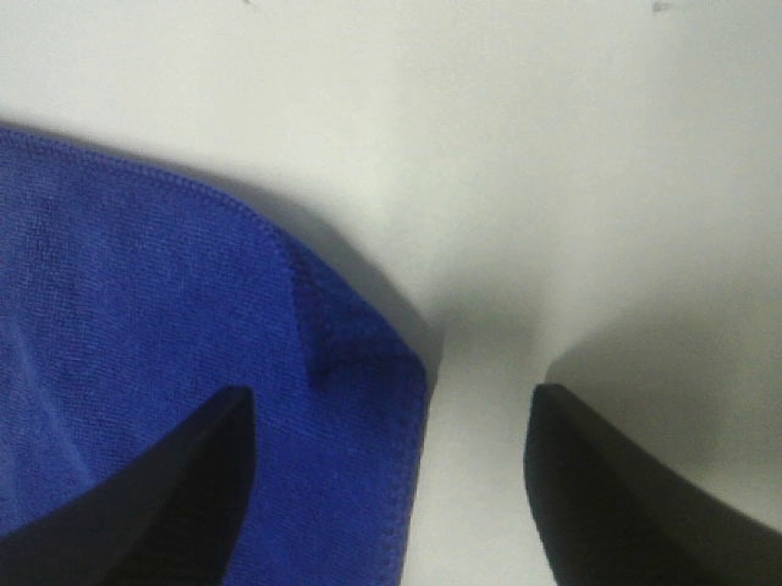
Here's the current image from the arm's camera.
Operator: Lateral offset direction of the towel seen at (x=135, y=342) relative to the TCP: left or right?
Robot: left
